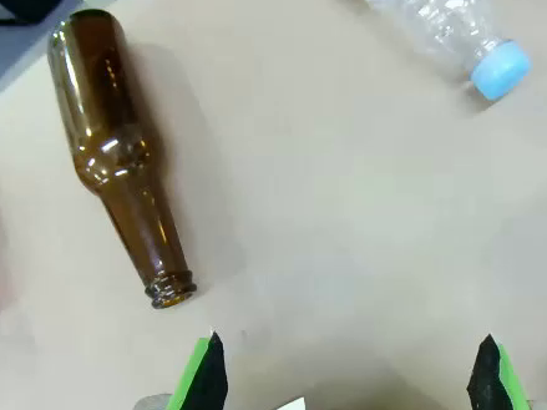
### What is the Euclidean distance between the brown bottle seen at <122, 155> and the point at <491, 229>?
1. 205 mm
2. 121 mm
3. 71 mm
1

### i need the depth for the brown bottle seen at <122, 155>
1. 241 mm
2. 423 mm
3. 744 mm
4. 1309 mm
1

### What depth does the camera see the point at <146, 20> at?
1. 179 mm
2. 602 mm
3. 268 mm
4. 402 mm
3

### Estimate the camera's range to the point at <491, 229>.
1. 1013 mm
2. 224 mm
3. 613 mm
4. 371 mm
2

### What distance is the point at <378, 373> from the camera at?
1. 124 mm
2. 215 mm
2

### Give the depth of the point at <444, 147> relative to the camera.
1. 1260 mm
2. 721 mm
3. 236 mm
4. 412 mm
3

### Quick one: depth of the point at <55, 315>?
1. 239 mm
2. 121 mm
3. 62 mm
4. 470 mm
1

